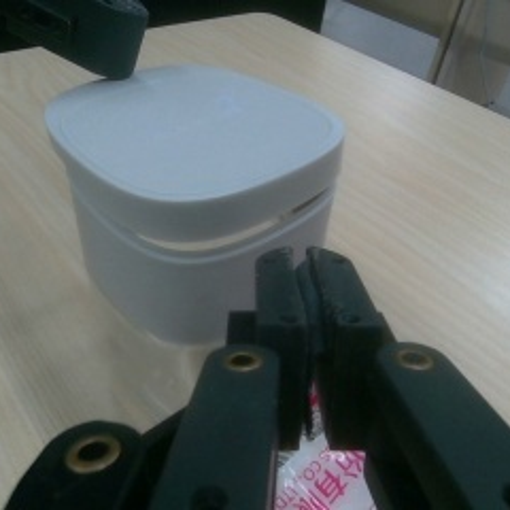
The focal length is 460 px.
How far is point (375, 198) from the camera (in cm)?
32.0
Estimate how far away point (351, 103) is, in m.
0.43
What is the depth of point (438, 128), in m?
0.41
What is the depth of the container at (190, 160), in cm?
13.8
